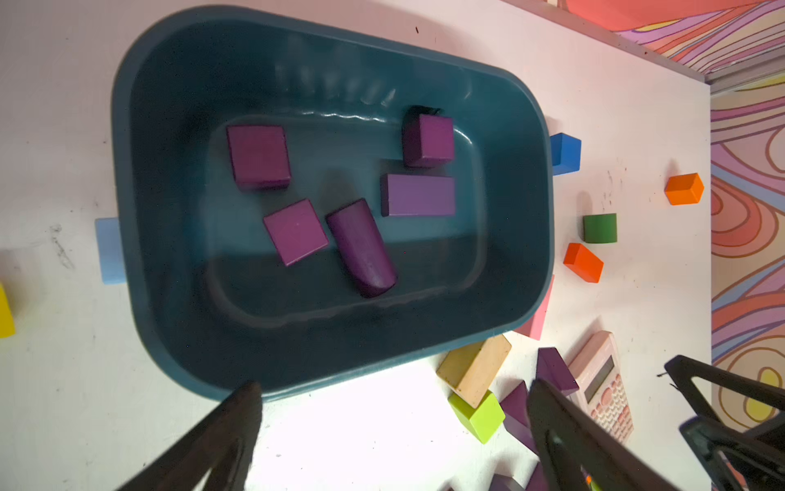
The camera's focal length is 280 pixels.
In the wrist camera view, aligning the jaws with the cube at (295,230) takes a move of 5.7 centimetres to the left and 2.1 centimetres up.
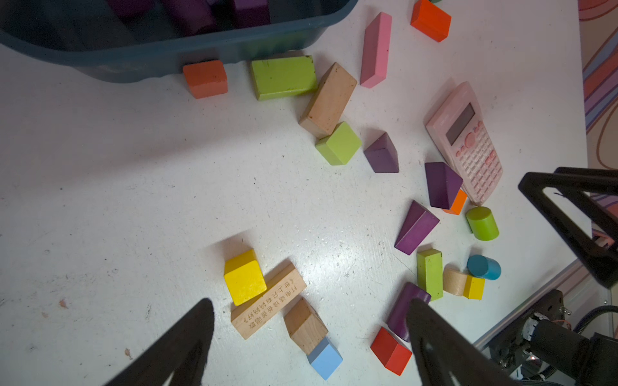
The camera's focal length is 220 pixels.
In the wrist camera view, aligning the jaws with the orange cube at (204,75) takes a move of 8.1 centimetres to the left and 8.6 centimetres up.
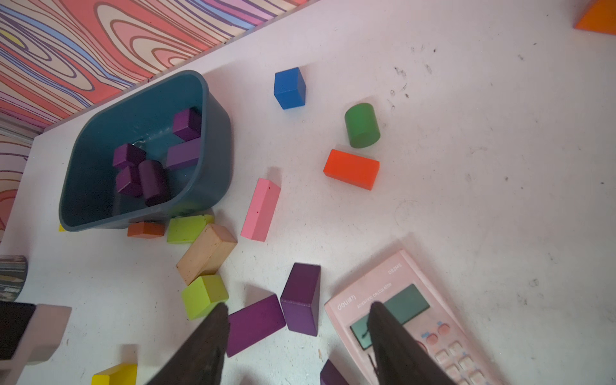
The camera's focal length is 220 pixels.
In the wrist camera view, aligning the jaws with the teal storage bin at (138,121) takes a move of 24.9 centimetres to the left and 3.1 centimetres up.
